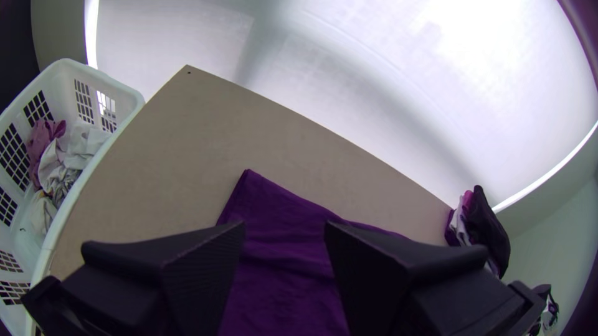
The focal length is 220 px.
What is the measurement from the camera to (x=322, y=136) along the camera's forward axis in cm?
47.0

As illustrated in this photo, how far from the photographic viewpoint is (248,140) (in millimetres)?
379

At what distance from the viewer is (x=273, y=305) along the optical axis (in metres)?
0.249

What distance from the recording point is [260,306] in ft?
0.795

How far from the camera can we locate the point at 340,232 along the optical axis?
0.284ft

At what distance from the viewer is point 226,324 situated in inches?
8.37

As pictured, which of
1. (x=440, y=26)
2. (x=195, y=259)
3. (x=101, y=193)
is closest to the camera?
(x=195, y=259)

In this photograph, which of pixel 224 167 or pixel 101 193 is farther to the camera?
pixel 224 167

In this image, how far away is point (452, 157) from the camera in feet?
1.859

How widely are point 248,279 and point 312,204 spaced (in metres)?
0.159

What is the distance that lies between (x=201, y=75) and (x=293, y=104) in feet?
0.813

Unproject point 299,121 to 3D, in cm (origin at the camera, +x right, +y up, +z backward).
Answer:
(3.4, 11.1, -46.3)

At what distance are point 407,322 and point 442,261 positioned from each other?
0.061 ft

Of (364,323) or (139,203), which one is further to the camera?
(139,203)

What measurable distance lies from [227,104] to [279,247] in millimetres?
283

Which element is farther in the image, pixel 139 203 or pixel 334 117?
pixel 334 117

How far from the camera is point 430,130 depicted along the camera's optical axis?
1.683 ft

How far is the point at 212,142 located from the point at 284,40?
272 mm

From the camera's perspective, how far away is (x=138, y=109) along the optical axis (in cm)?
31.5

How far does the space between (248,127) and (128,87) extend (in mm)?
274

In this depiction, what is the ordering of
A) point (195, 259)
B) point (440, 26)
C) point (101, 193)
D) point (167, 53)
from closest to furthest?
point (195, 259) → point (101, 193) → point (440, 26) → point (167, 53)

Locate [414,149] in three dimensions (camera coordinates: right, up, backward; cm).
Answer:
(40.7, 7.2, -58.0)

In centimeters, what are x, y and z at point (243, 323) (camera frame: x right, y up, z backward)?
(-5.2, -19.3, -22.1)
